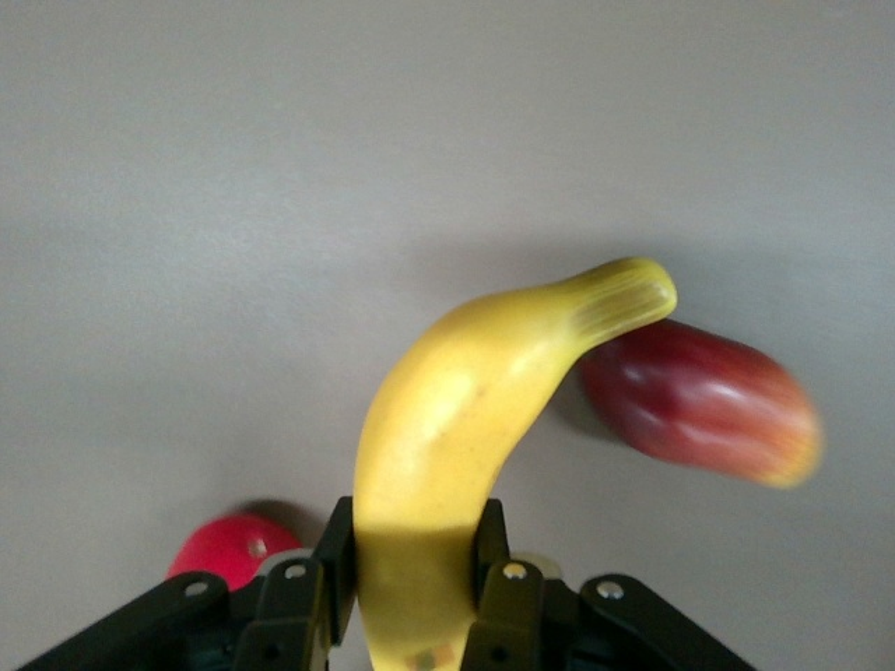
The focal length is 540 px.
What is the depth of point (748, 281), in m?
0.283
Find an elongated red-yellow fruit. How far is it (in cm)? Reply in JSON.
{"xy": [691, 397], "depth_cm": 23.5}
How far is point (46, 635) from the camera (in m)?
0.318
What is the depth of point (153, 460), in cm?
30.1
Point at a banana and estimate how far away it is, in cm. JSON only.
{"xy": [467, 390], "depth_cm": 12.9}
